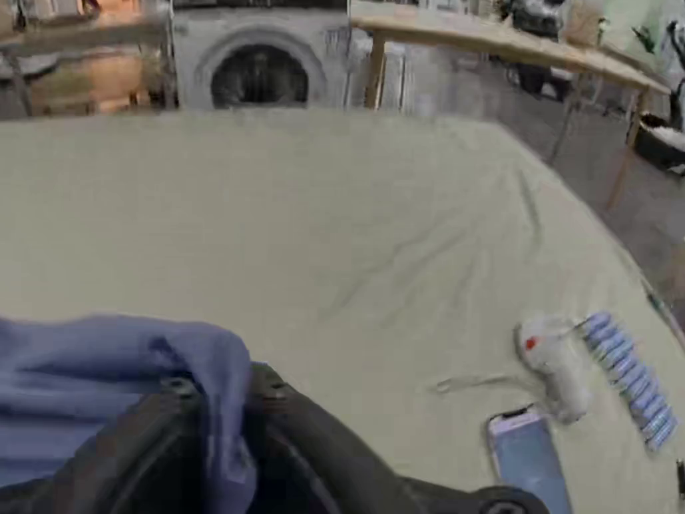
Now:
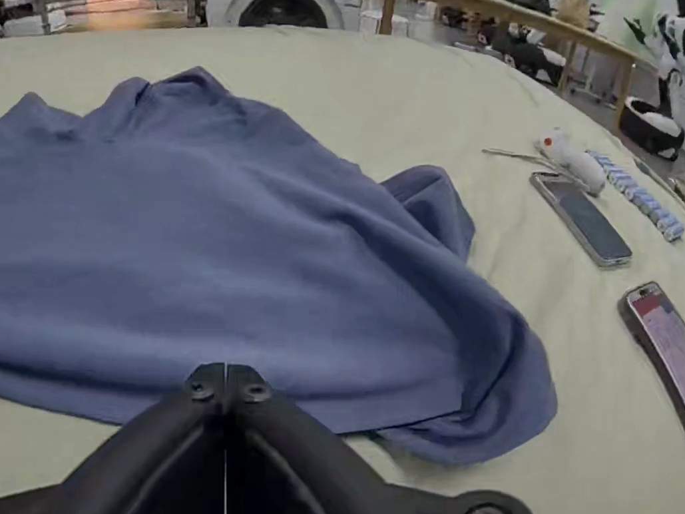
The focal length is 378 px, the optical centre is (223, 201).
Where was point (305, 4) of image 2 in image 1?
[285, 57]
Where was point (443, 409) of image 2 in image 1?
out of view
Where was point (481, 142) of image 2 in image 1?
[441, 354]
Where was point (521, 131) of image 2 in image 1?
[505, 304]
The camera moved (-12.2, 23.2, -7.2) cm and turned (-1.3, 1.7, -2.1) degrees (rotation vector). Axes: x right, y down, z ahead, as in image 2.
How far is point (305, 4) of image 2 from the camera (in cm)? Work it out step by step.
Same point in image 1: (285, 57)
Lens distortion: too large to triangulate
Depth ≈ 128.2 cm
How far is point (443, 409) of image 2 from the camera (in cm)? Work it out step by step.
Same point in image 1: out of view, so can't triangulate
Depth ≈ 15.2 cm
